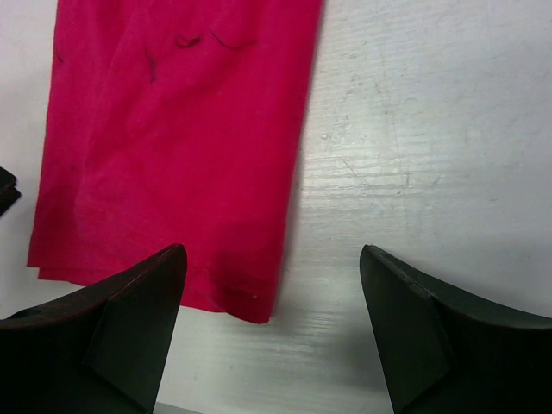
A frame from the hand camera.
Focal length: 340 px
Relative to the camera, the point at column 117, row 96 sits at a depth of 215 millimetres.
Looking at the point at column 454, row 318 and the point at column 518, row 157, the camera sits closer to the point at column 454, row 318.
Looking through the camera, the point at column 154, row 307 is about 112 millimetres away.
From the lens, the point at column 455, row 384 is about 69 millimetres away.
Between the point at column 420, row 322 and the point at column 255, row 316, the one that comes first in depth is the point at column 420, row 322.
